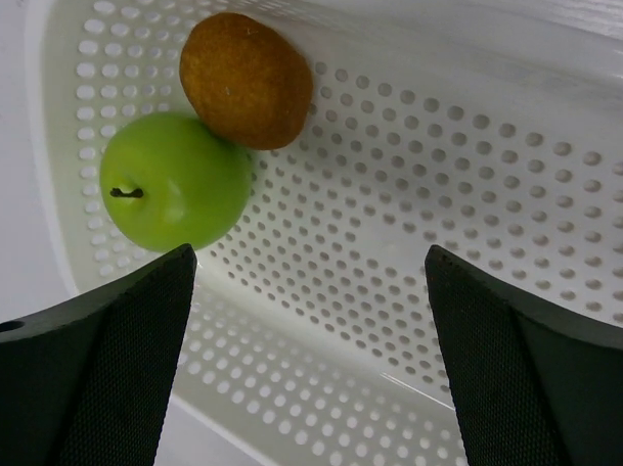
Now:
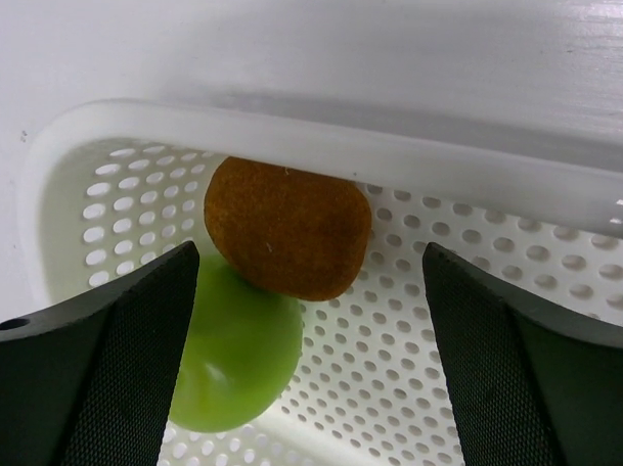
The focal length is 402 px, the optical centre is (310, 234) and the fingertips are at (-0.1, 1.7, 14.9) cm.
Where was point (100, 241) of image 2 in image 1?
[90, 79]
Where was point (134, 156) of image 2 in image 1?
[126, 0]
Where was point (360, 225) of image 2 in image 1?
[302, 84]
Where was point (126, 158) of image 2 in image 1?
[120, 0]
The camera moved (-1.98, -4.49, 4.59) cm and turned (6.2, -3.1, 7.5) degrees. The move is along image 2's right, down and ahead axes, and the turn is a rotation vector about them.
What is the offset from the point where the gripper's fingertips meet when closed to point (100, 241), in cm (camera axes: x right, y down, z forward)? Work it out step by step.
Same point in image 1: (90, 79)
Lens distortion: small
Without the rotation = (90, 79) rotated by (-6.2, 3.1, -7.5) degrees = (109, 157)
Disparity in y = 157 - 241 = -84 px
Pixels from centre = 157 - 234 = -77 px
Depth = (focal length × move down - pixels from centre × move ahead) / disparity = (402 × (-4.49) - (-77) × 4.59) / (-84) = (-1804.98 - (-353.43)) / (-84) = -1451.55 / (-84) = 17.3 cm
Right of the camera = (x - centre x) × depth / focal length = (100 - 310) × 17.3 / 402 = -9.0 cm
Down from the camera = (y - centre y) × depth / focal length = (241 - 234) × 17.3 / 402 = 0.3 cm
From the fingertips = (right, down, depth) - fingertips = (-9.0, 0.3, 17.3) - (-0.1, 1.7, 14.9) = (-8.9, -1.4, 2.4) cm
Between the fingers? no
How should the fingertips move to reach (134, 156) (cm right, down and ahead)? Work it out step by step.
Same point in image 1: (126, 0)
Lens distortion: small
Without the rotation = (126, 0) rotated by (-6.2, 3.1, -7.5) degrees = (136, 82)
Disparity in y = 82 - 156 = -74 px
Pixels from centre = 82 - 234 = -152 px
Depth = (focal length × move down - pixels from centre × move ahead) / disparity = (402 × (-4.49) - (-152) × 4.59) / (-74) = (-1804.98 - (-697.68)) / (-74) = -1107.3 / (-74) = 15.0 cm
Right of the camera = (x - centre x) × depth / focal length = (134 - 310) × 15.0 / 402 = -6.6 cm
Down from the camera = (y - centre y) × depth / focal length = (156 - 234) × 15.0 / 402 = -2.9 cm
From the fingertips = (right, down, depth) - fingertips = (-6.6, -2.9, 15.0) - (-0.1, 1.7, 14.9) = (-6.5, -4.6, 0.1) cm
Between the fingers? no
